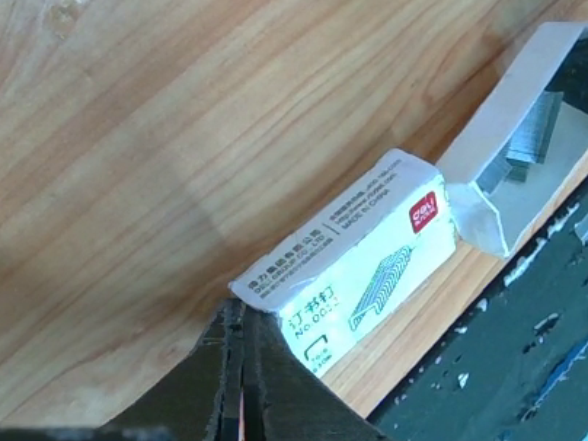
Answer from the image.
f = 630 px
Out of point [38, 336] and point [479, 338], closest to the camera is point [38, 336].
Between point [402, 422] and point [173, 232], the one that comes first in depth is point [173, 232].
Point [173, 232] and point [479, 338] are 4.9 inches apart.
